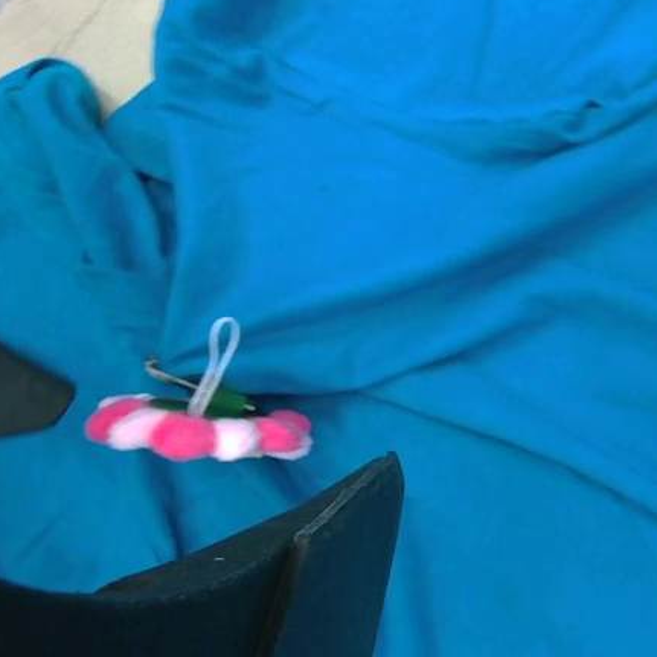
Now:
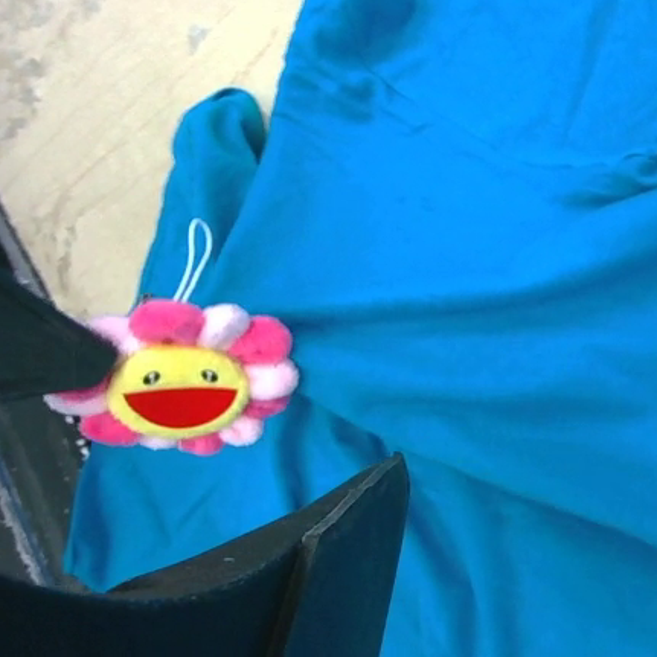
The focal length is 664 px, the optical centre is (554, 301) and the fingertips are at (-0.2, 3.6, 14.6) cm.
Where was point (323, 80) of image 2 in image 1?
[210, 63]
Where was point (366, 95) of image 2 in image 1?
[259, 75]
